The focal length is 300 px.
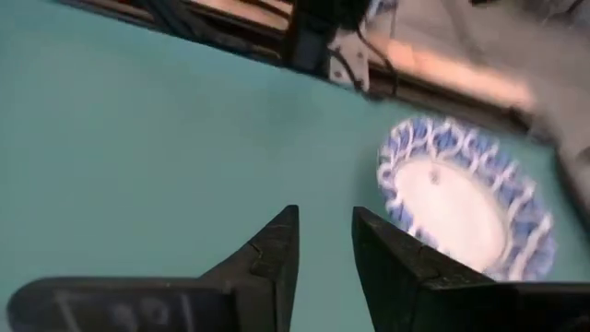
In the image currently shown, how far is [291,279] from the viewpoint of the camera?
0.084 meters

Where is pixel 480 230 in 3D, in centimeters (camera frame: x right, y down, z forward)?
(18.4, 6.3, 29.6)

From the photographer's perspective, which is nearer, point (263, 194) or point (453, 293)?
point (453, 293)

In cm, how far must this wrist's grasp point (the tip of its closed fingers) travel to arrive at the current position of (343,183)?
19.0

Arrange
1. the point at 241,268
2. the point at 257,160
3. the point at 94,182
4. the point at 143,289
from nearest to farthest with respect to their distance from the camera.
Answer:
the point at 143,289, the point at 241,268, the point at 94,182, the point at 257,160

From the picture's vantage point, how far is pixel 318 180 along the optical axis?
289 mm

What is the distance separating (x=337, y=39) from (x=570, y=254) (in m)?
0.359

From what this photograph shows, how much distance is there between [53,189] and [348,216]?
0.236m

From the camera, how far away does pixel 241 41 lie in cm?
35.4

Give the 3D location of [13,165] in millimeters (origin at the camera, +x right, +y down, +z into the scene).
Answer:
(-210, -1, 219)

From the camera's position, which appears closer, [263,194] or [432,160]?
[263,194]

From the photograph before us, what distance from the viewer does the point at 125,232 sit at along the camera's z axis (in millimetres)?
215

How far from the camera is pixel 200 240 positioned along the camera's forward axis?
227 millimetres

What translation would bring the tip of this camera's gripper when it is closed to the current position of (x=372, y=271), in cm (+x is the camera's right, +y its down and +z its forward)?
(1.0, 1.0, -2.8)

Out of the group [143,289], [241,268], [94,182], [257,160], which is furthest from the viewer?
[257,160]

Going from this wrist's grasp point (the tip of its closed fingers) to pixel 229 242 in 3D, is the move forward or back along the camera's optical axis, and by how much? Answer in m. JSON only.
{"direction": "forward", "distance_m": 0.123}

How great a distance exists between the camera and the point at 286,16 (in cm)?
37.6

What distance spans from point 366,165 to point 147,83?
23.8cm

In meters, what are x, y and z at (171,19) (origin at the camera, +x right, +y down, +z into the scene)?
(-0.140, -0.165, 0.331)

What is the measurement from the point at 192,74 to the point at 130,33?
8.7 centimetres

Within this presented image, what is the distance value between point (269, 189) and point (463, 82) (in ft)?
1.170

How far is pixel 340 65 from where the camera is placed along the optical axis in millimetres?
362

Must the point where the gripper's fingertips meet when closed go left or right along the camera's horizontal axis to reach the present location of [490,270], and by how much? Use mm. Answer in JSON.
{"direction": "right", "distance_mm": 161}

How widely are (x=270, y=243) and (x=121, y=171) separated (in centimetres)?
21.3

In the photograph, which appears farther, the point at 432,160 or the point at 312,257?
the point at 432,160

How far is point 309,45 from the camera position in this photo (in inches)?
13.53

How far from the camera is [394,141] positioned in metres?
0.293
